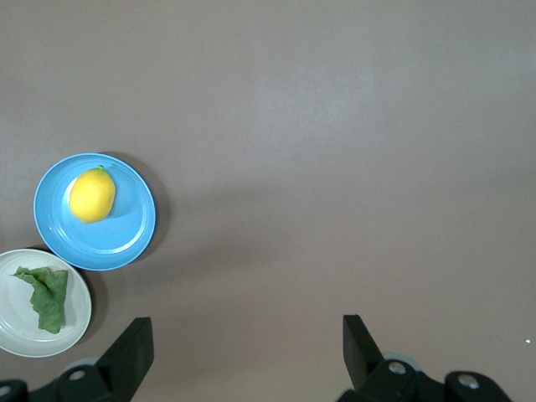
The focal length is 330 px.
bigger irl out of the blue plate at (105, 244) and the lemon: the blue plate
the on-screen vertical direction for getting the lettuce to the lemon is up
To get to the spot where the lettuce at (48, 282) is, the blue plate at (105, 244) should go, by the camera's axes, 10.0 cm left, 6.6 cm down and 0.2 cm forward.
